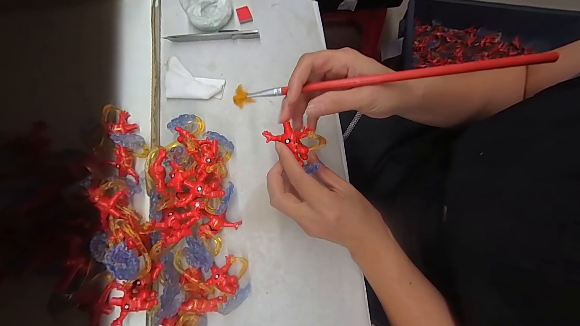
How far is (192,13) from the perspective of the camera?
0.35 m

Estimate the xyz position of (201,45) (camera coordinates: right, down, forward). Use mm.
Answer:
(-122, -162, 346)

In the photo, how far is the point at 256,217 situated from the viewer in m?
0.30

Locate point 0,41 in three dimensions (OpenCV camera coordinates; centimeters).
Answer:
(-37.0, -15.6, 32.0)

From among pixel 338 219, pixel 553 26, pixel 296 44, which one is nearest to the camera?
pixel 338 219

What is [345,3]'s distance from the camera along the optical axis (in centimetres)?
58.1

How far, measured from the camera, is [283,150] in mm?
224

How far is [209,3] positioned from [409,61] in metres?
0.79

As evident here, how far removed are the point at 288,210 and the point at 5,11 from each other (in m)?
0.44

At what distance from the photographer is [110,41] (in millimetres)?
346

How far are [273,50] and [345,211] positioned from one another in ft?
0.80

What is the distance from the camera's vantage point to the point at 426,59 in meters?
0.89

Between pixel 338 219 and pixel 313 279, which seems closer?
pixel 338 219

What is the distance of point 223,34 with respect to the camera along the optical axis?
1.117 ft

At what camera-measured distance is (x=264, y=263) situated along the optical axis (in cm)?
28.5

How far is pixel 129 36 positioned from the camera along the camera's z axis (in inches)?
13.34

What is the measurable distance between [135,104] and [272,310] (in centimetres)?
29.5

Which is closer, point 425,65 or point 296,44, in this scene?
point 296,44

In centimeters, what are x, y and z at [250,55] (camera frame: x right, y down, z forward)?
(-5.4, -14.7, 34.2)

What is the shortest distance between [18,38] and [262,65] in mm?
319

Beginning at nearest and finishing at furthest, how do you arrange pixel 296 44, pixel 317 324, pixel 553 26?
pixel 317 324, pixel 296 44, pixel 553 26

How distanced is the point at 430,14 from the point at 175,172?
42.81 inches

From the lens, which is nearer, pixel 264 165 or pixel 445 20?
pixel 264 165
